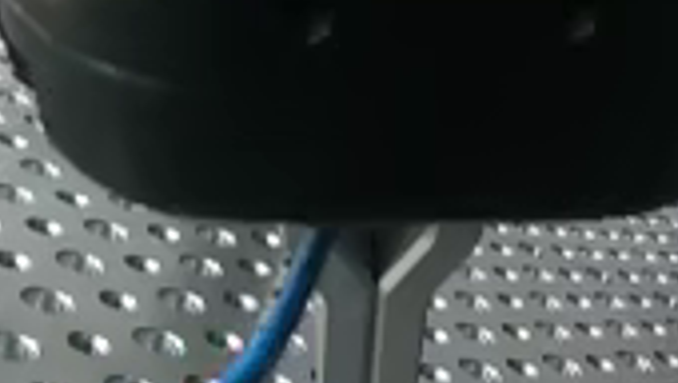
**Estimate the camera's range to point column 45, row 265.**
21.3 centimetres

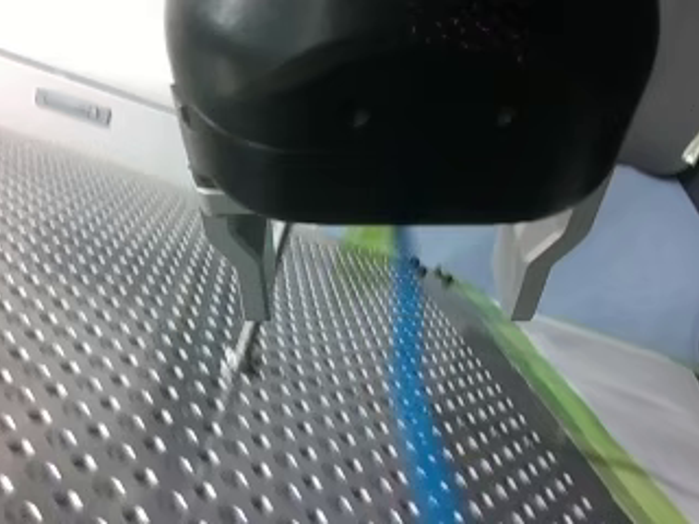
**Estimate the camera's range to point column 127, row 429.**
24.1 centimetres

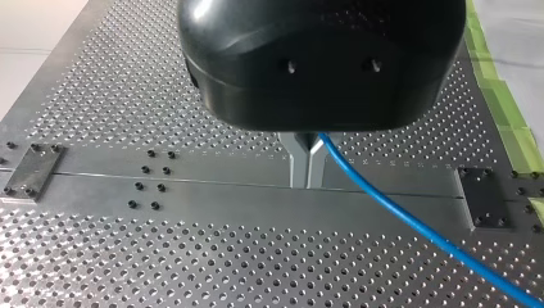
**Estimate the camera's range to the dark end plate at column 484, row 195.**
53.4 centimetres

